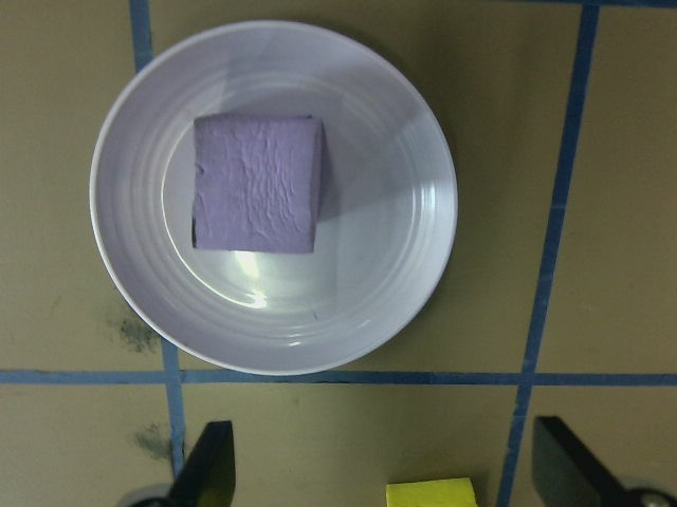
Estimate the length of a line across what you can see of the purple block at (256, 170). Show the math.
Real span ≈ 6.2 cm
Edge pixels: (254, 250), (259, 115)
Span in the image = √((259 - 254)² + (250 - 115)²) = 135 px
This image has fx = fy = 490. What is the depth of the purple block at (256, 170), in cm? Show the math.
Distance = focal length · real span / span in the image = 490 · 6.2 / 135 = 22.5 cm
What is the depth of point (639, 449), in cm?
35.8
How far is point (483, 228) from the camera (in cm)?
30.0
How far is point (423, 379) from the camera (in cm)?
33.2
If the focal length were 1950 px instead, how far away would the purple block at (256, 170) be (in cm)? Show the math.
Distance = focal length · real span / span in the image = 1950 · 6.2 / 135 = 89.6 cm
